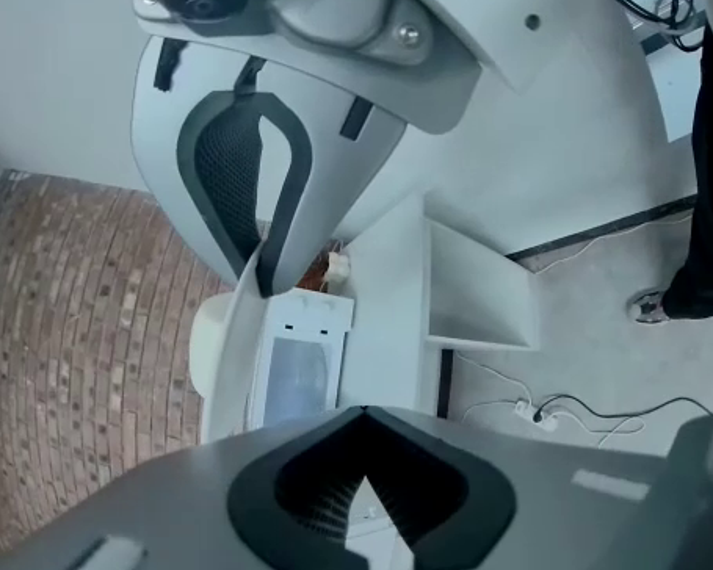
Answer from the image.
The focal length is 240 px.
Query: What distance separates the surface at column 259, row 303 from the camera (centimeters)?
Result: 12.9 centimeters
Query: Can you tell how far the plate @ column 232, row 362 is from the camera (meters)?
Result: 0.111 meters
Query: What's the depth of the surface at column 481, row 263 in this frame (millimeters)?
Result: 728 millimeters
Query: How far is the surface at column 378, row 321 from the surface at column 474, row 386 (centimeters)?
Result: 76.1 centimeters
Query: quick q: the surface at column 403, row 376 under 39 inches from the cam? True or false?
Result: true
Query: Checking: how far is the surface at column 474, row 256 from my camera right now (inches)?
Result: 27.8 inches
